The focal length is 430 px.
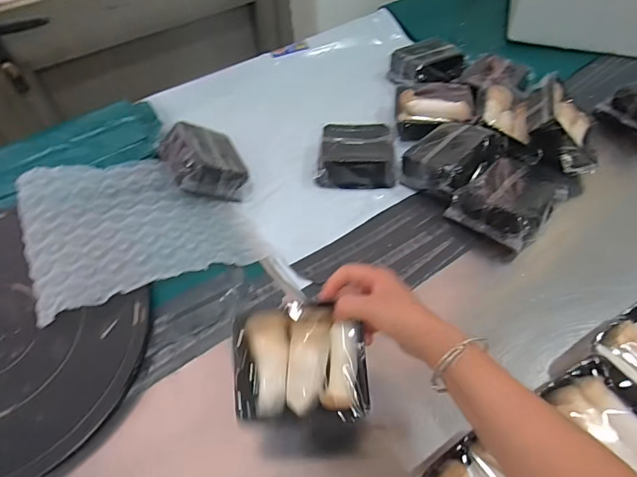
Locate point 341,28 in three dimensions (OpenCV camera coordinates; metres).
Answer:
(0.056, -0.508, 1.051)

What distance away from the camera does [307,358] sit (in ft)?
1.52

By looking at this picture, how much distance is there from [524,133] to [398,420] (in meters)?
0.53

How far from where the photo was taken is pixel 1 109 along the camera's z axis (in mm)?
914

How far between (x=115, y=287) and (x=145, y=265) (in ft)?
0.15

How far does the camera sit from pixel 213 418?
0.54 meters

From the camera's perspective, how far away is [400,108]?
806mm

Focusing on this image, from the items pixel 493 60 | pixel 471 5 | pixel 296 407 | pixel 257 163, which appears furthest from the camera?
pixel 471 5

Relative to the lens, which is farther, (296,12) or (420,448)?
(296,12)

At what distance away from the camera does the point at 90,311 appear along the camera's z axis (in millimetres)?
565

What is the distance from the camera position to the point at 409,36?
1067 millimetres

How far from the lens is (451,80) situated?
0.88m

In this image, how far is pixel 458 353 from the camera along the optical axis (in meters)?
0.38

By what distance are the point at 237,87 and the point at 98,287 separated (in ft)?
1.75

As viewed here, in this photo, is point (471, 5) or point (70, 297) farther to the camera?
point (471, 5)

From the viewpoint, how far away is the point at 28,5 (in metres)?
0.81

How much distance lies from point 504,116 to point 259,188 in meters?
0.46

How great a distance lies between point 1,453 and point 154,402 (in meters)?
0.16

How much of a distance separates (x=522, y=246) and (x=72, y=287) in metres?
0.62

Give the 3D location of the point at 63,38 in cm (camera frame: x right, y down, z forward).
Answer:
(-52.1, -40.8, 88.8)

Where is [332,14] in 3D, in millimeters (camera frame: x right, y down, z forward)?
(34, -545, 1055)

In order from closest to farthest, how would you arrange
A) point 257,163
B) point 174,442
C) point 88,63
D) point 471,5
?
1. point 174,442
2. point 257,163
3. point 88,63
4. point 471,5

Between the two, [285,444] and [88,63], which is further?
[88,63]
